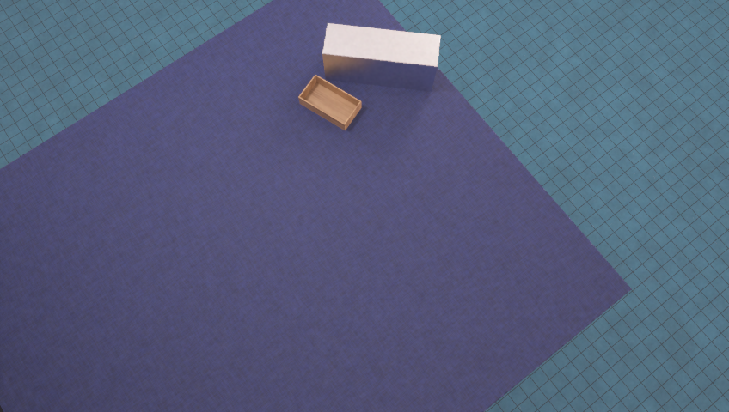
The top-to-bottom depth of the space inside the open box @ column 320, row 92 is 21 mm.
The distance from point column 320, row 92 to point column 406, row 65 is 148 mm.
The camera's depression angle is 74 degrees.
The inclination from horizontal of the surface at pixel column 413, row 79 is 90 degrees.
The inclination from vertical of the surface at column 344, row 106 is 90 degrees.
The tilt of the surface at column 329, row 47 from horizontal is 0 degrees.
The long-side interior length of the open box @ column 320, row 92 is 82 mm.
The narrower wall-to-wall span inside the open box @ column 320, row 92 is 43 mm.
